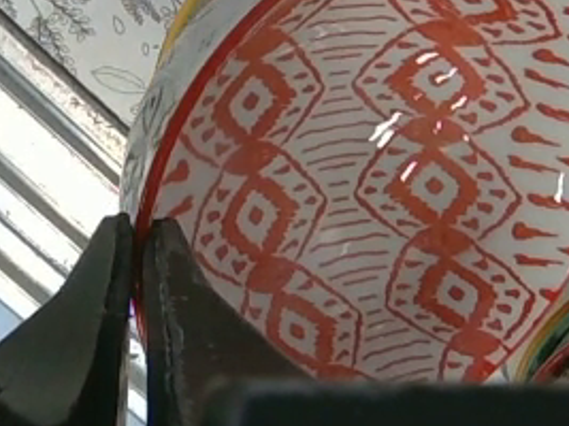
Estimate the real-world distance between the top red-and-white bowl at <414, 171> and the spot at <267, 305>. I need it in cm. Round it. 5
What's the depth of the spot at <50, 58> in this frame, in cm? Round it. 30
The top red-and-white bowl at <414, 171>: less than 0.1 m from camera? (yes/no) No
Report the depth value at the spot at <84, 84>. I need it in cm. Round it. 30
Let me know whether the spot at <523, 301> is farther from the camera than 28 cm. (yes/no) No
